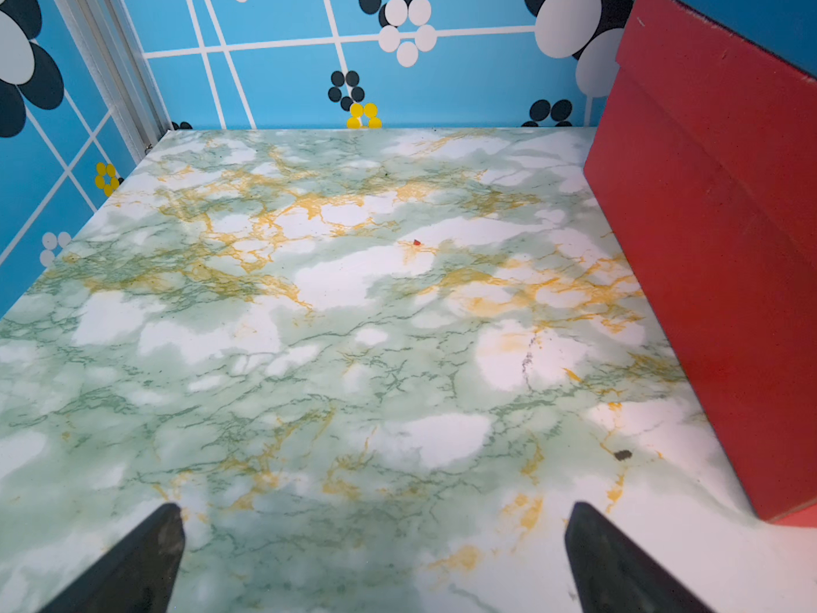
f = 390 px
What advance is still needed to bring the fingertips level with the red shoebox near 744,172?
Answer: 10.6 cm.
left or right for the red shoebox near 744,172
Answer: Right.
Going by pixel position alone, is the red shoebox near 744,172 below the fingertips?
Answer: No.
